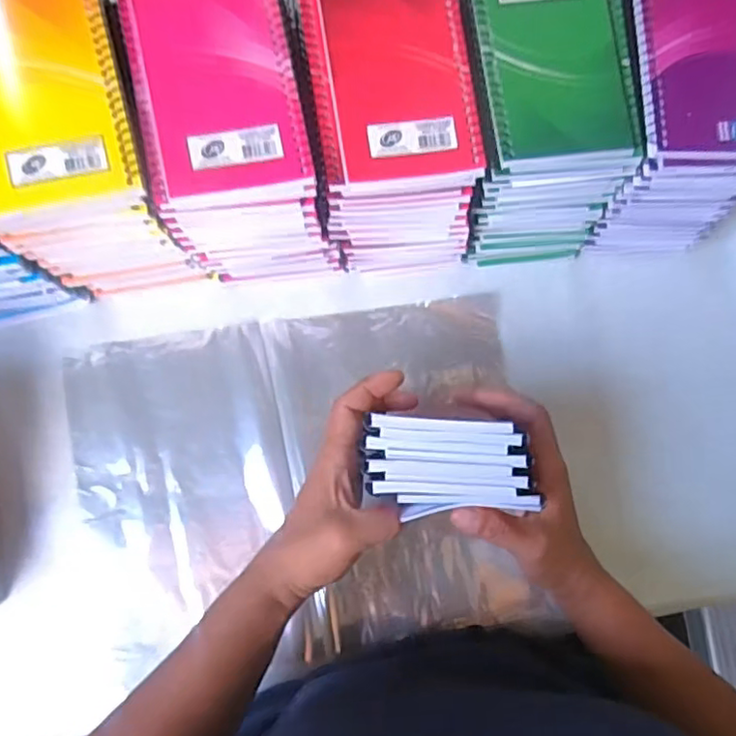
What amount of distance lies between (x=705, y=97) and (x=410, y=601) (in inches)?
15.22

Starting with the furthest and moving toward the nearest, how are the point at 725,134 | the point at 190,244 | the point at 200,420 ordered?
the point at 200,420, the point at 190,244, the point at 725,134

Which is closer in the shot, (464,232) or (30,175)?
(30,175)

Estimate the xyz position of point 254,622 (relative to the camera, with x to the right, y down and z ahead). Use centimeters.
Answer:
(-6.3, 14.8, 34.4)

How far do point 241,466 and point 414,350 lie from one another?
158 mm

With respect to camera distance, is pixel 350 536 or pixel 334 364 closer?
pixel 350 536

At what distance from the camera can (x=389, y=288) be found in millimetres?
502

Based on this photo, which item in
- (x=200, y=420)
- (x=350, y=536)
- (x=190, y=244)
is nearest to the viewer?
(x=350, y=536)

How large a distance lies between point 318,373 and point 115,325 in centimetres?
15.2

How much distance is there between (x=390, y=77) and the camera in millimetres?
392

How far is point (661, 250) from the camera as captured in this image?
1.593 ft

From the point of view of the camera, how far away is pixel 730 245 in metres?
0.485

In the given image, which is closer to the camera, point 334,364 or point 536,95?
point 536,95

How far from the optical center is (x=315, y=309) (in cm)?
50.3

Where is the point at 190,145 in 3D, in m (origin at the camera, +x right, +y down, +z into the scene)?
(-0.092, -0.117, 0.387)

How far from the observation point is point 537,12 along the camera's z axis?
1.280ft

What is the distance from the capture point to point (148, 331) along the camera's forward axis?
50.3cm

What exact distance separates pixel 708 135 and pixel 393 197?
0.195 m

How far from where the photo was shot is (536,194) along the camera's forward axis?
16.13 inches

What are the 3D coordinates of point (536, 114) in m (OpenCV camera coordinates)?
(0.102, -0.142, 0.372)

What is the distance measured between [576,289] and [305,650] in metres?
0.353

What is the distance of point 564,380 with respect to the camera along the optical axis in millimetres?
474

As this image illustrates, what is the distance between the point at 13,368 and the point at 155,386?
97 millimetres
